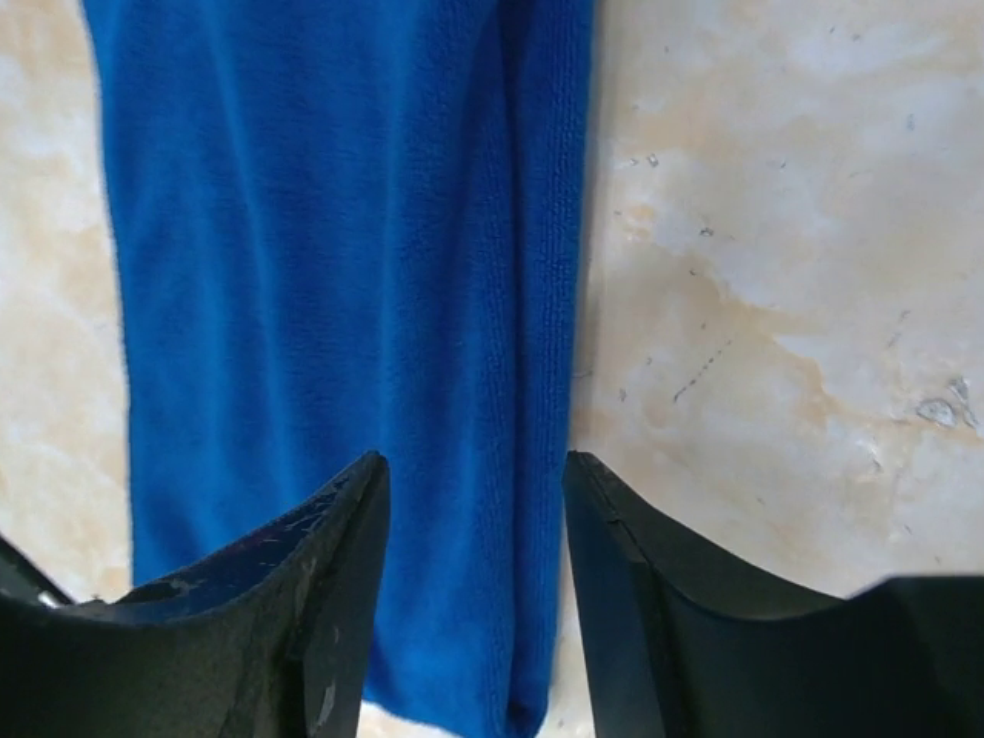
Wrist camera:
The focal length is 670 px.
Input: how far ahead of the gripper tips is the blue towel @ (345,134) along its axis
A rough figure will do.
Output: 8 centimeters
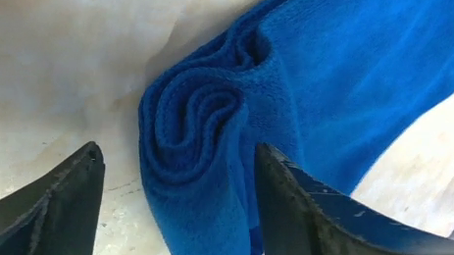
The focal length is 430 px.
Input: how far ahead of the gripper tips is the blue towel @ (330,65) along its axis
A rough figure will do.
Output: 6 centimeters
